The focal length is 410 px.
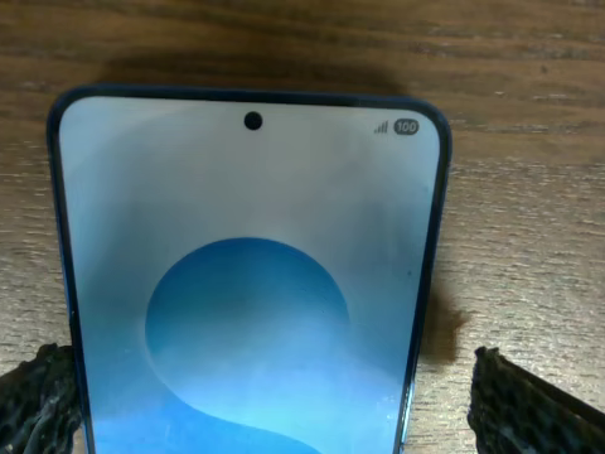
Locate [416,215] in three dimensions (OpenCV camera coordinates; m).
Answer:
(0.022, -0.002, 0.081)

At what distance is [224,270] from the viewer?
0.267 feet

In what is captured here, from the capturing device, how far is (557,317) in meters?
0.106

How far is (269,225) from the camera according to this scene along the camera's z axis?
79 mm

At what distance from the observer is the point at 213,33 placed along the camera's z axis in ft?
0.264

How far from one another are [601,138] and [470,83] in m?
0.034

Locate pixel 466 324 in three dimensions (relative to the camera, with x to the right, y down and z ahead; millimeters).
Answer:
(41, 25, 104)

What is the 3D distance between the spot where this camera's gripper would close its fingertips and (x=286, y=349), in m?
0.011

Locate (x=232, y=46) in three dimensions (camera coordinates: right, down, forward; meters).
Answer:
(-0.014, -0.036, 0.081)

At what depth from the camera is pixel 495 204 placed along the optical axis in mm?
96

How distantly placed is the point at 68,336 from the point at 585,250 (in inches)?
4.99

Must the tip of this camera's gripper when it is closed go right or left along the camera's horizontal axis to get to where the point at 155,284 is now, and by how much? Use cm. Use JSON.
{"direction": "left", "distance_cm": 2.5}

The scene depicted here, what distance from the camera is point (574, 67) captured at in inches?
3.49

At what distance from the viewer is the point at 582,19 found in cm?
8.6

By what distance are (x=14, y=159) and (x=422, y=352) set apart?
10.5 centimetres

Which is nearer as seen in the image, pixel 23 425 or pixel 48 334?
pixel 23 425

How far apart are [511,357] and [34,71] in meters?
0.129

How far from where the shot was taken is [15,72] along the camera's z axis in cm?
7.9

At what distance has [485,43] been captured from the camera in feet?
0.281

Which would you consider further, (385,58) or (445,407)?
(445,407)

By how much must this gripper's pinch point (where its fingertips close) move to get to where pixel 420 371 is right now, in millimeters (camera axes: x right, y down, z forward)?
(35, 3, 12)

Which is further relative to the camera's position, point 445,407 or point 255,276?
point 445,407

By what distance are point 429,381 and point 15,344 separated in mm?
104

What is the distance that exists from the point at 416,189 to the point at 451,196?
19 millimetres

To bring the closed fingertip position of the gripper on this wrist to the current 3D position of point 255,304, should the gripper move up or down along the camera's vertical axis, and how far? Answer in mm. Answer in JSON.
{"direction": "up", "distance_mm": 18}
